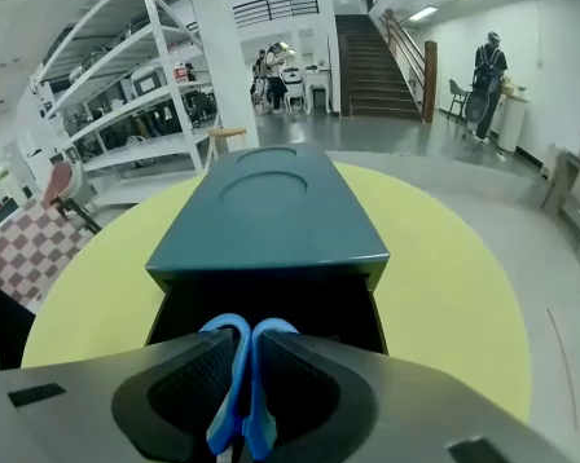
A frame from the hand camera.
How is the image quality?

Slightly soft, with wide-angle distortion

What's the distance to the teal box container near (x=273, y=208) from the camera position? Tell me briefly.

About 5.5 inches.

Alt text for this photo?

A gripper reaches toward a dark teal box on a round yellow table in a large room with shelves and stairs.

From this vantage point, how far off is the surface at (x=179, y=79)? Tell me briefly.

Its depth is about 38.6 inches.

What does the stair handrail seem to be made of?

Brown wood

